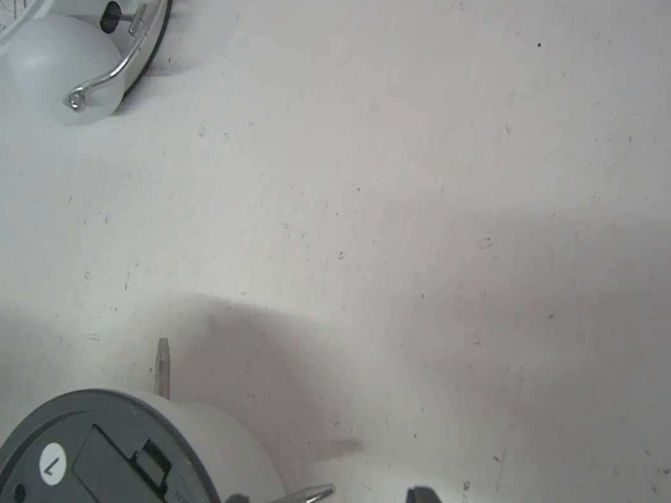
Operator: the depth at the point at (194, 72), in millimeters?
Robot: 219 mm
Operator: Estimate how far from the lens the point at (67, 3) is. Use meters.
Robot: 0.191 m
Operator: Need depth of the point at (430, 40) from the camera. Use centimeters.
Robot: 18.1 cm
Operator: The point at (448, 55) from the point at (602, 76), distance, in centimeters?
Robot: 5.3 cm
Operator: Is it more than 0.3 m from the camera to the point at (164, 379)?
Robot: no
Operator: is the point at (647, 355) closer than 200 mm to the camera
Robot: yes
